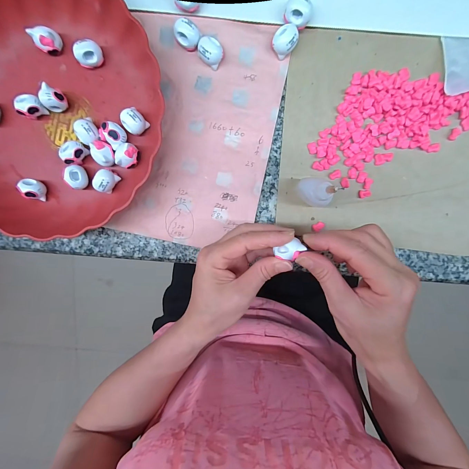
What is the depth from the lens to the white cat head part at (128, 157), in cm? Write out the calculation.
Edges: (126, 142), (126, 168)
Physical span across the line of sight ≈ 2.8 cm
Span in the image = 168 - 142 = 26 px
Focal length ≈ 250 px
Depth = focal length * physical span / span in the image = 250 * 2.8 / 26 = 26.9 cm
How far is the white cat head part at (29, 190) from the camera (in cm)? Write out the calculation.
Edges: (16, 186), (47, 192)
Physical span across the line of sight ≈ 3.5 cm
Span in the image = sqrt((47 - 16)^2 + (192 - 186)^2) = 32 px
Depth = focal length * physical span / span in the image = 250 * 3.5 / 32 = 27.3 cm
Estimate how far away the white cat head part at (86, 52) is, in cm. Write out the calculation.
Edges: (73, 53), (103, 53)
Physical span across the line of sight ≈ 3.1 cm
Span in the image = 103 - 73 = 30 px
Depth = focal length * physical span / span in the image = 250 * 3.1 / 30 = 25.8 cm
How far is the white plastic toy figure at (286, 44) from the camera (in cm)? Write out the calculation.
Edges: (295, 25), (275, 54)
Physical span across the line of sight ≈ 3.5 cm
Span in the image = sqrt((295 - 275)^2 + (54 - 25)^2) = 35 px
Depth = focal length * physical span / span in the image = 250 * 3.5 / 35 = 25.0 cm
